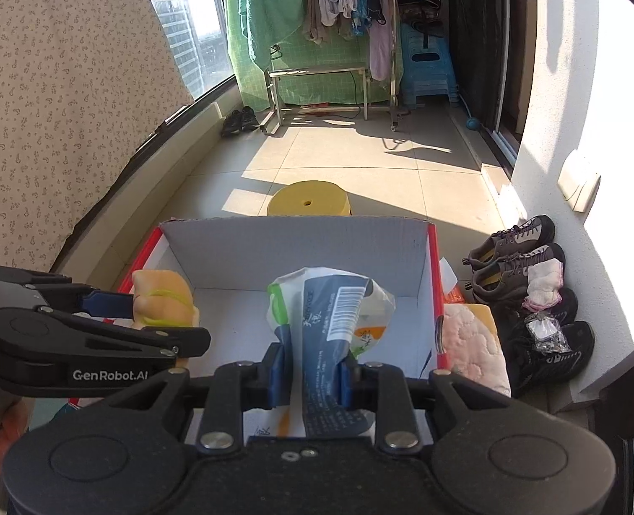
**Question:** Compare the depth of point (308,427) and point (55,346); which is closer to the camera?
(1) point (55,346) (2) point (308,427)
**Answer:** (1) point (55,346)

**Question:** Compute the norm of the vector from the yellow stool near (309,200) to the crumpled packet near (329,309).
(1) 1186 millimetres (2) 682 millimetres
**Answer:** (2) 682 millimetres

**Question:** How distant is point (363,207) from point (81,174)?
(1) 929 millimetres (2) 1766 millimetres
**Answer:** (1) 929 millimetres

